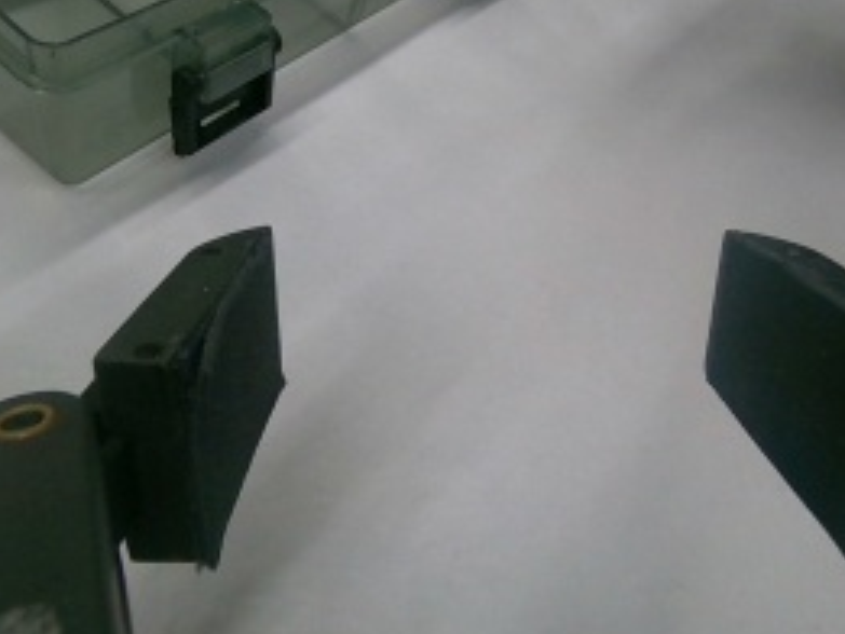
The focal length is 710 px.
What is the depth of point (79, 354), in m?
0.136
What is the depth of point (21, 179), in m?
0.151
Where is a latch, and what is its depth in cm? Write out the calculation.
Position in the image: (221, 82)
Edges: (169, 104), (280, 38)
Size in pixels = sqrt((280 - 169)**2 + (104 - 38)**2) = 129 px
Physical size ~ 2.9 cm
Depth = focal length * physical size / size in pixels = 710 * 2.9 / 129 = 16.0 cm
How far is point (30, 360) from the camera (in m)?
0.132
